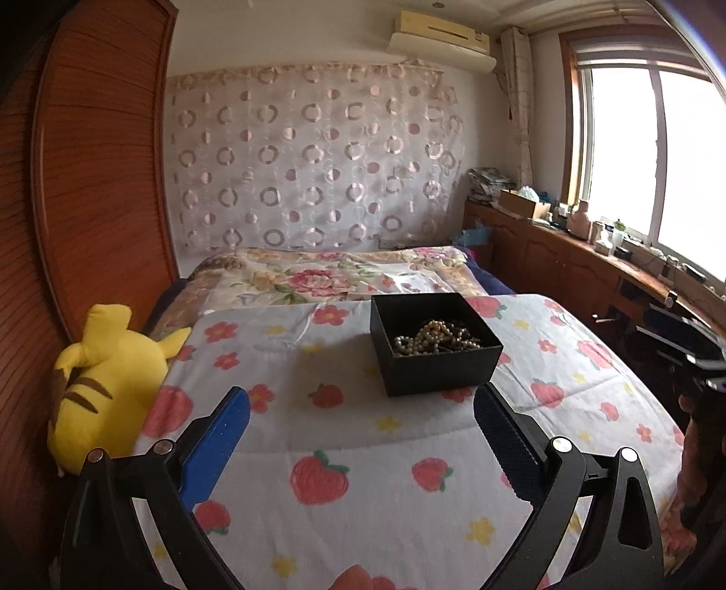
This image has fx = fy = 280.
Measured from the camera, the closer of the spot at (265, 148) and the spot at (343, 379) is the spot at (343, 379).
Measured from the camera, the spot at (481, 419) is ten centimetres away.
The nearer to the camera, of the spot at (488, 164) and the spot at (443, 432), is the spot at (443, 432).
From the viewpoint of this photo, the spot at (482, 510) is seventeen centimetres away.
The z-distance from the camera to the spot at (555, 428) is twenty-three centimetres.
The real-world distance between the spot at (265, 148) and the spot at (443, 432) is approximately two hundred five centimetres.
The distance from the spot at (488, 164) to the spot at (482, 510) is two hundred fifty-three centimetres.
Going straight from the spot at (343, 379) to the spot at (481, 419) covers twenty-two centimetres.
